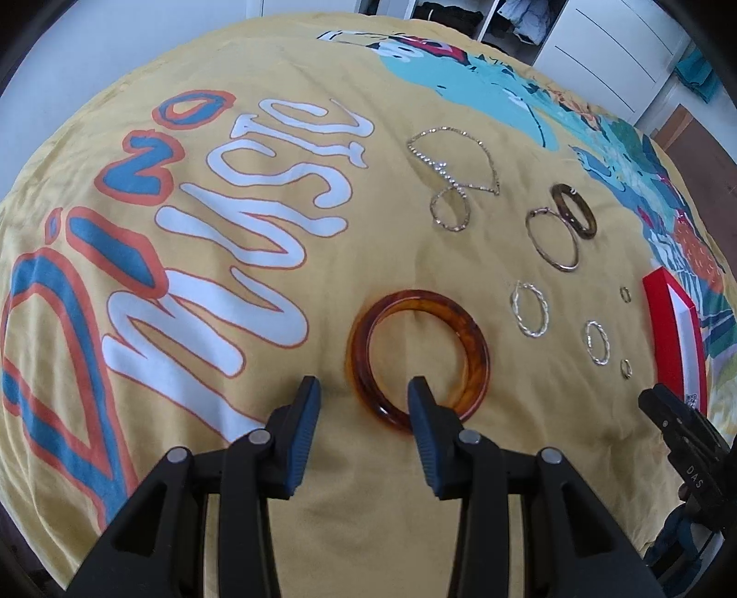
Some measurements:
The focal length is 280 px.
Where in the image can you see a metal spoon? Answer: I don't see a metal spoon.
The point at (477, 109) from the point at (243, 240), distance? I need it in inches. Answer: 13.8 inches
So how far away from us is the point at (354, 229) in this picture? I need it in inches. Answer: 6.4 inches
depth of the soft yellow bedspread @ (323, 257)
I need it in inches. Answer: 5.8 inches
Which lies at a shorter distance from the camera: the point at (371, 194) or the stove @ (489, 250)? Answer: I can't find the stove in this picture.
